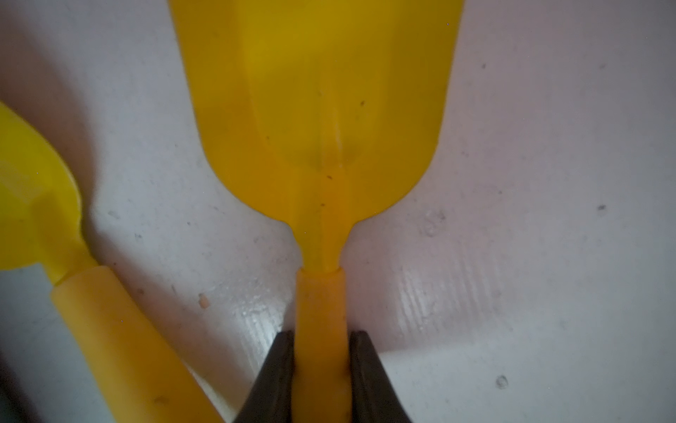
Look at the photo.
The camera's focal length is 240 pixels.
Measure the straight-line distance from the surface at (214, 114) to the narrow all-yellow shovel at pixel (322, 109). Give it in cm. 3.4 centimeters
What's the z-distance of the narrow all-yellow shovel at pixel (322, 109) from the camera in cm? 7.7 centimeters
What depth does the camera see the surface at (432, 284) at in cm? 9.0 centimeters
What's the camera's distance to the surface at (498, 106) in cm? 7.7 centimeters
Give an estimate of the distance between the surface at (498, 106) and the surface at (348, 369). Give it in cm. 9.2 centimeters
